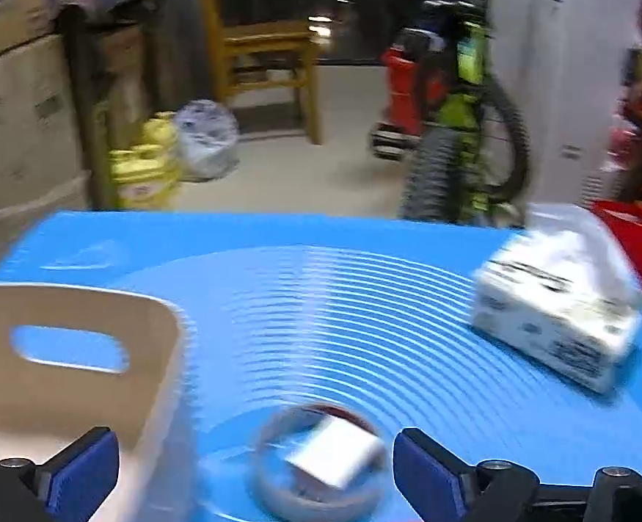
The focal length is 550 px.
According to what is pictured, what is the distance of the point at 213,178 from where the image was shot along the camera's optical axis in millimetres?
1878

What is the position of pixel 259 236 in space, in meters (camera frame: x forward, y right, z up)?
(0.591, -0.066, 0.027)

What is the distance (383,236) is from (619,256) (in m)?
0.263

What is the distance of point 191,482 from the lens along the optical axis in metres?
0.293

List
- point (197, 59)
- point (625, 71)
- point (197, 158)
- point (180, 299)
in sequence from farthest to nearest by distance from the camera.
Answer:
point (197, 59) > point (197, 158) > point (625, 71) > point (180, 299)

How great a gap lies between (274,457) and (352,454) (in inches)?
2.24

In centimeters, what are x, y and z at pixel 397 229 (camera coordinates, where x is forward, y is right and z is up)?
(60.4, 8.4, 3.5)

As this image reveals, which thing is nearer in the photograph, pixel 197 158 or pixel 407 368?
pixel 407 368

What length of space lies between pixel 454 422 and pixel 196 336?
0.732 ft

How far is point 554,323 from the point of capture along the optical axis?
0.396 metres

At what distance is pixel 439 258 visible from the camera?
0.554 meters

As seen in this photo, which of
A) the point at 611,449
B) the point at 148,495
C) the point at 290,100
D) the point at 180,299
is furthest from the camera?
the point at 290,100

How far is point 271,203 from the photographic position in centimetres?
172.9

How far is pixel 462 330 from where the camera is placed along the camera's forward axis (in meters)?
0.462

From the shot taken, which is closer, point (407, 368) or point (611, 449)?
point (611, 449)

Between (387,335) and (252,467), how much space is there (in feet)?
0.583

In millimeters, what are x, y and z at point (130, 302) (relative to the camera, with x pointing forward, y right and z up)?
(296, -106, -22)

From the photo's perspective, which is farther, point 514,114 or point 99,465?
point 514,114

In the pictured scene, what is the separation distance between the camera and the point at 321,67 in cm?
317.0

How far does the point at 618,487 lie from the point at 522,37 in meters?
1.689

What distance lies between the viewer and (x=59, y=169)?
1.133 metres

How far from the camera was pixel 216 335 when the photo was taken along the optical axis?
0.454 metres

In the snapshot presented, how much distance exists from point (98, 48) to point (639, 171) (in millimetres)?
1373
